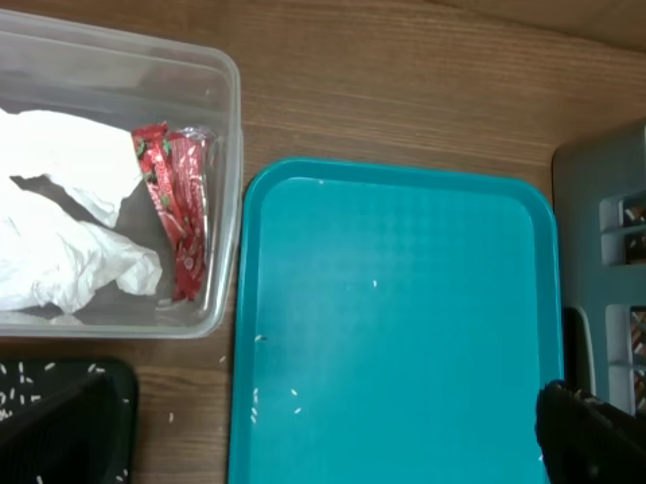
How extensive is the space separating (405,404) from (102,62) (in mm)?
360

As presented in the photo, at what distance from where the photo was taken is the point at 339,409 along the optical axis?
14.40 inches

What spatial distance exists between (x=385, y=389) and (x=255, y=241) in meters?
0.170

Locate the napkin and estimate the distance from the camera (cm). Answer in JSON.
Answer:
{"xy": [34, 202], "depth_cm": 31.4}

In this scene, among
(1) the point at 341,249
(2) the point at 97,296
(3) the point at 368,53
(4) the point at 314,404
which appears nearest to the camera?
(2) the point at 97,296

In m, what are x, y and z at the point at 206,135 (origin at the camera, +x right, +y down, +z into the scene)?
(-0.092, -0.085, 0.348)

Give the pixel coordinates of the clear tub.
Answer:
(76, 81)

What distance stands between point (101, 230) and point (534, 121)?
42.6cm

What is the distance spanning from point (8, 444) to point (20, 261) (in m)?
0.302

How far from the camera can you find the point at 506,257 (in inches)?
16.56

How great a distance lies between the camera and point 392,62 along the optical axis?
0.430m

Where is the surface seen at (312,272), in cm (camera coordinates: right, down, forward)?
(-0.9, 2.6, 37.9)

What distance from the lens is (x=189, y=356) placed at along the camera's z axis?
35.0cm

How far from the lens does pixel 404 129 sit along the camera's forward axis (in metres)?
0.422

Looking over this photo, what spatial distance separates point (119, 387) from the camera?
0.331 meters

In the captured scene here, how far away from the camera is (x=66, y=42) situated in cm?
27.8

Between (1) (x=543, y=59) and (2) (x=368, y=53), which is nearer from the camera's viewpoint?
(2) (x=368, y=53)

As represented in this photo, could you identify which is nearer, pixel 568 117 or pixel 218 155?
pixel 218 155

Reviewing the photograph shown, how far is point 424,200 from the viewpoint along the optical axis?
1.348 feet

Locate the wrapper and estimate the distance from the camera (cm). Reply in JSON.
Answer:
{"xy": [175, 202], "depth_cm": 33.9}
